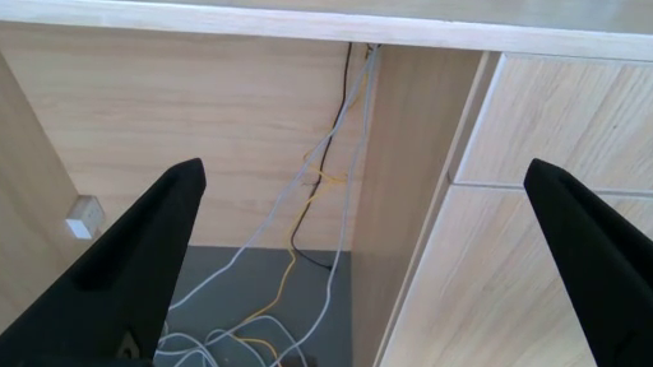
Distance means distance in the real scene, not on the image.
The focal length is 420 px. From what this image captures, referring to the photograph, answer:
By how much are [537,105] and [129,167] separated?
1.01 m

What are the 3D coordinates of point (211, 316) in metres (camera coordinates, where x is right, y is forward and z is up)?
(-0.312, 1.139, -0.364)

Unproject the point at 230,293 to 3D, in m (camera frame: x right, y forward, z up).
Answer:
(-0.270, 1.181, -0.313)

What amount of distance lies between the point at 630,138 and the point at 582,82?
8.8 centimetres

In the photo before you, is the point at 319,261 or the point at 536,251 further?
the point at 319,261

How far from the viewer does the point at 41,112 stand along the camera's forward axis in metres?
0.97

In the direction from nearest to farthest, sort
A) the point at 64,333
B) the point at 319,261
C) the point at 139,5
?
the point at 64,333, the point at 139,5, the point at 319,261

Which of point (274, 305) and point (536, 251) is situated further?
point (274, 305)

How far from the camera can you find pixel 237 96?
2.989 ft

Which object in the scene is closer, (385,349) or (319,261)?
(385,349)

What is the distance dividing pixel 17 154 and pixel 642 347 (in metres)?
1.11

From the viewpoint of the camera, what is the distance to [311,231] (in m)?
1.22

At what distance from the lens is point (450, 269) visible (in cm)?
49.9

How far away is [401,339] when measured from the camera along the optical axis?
0.62m

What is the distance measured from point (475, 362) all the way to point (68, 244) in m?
1.02

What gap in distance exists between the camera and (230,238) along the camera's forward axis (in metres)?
1.27

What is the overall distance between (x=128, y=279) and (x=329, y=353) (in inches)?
43.37

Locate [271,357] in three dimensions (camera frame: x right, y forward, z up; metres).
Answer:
(-0.143, 1.084, -0.454)

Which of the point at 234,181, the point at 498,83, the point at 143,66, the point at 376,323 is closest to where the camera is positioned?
the point at 498,83

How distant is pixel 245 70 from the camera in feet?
2.84

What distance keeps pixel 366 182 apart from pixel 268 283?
0.46 meters

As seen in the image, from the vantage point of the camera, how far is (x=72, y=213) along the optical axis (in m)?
1.11

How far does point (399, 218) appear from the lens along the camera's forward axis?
57.7 centimetres
